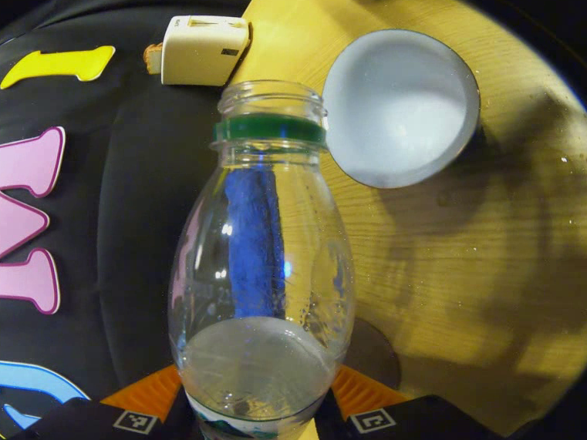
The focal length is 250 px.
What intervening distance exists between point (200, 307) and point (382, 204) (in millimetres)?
146

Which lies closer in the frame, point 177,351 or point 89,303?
point 177,351

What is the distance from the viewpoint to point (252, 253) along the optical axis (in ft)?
0.20

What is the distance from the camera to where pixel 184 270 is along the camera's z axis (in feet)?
0.21

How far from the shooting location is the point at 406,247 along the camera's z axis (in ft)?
0.50

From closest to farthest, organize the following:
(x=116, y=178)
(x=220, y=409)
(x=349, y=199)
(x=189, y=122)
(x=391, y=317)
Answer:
(x=220, y=409) → (x=391, y=317) → (x=349, y=199) → (x=116, y=178) → (x=189, y=122)

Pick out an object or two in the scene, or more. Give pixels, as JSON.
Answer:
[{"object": "clear water bottle", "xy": [260, 264]}, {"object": "open pale teacup", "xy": [400, 106]}, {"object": "dark round coaster", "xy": [377, 353]}]

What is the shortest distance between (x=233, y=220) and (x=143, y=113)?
1.434 feet

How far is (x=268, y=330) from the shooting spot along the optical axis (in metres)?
0.06

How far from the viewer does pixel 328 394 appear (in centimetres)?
7.9

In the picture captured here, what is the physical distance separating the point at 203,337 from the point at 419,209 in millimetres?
147

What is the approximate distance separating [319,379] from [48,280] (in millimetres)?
406

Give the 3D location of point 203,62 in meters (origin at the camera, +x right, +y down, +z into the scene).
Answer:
(-0.154, -0.364, 0.366)

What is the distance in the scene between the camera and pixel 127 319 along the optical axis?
0.945 feet

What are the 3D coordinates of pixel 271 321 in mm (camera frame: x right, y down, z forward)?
(-5, 32, 62)

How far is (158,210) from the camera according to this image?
1.145 ft

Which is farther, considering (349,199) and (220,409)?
(349,199)

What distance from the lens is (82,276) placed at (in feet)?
0.84
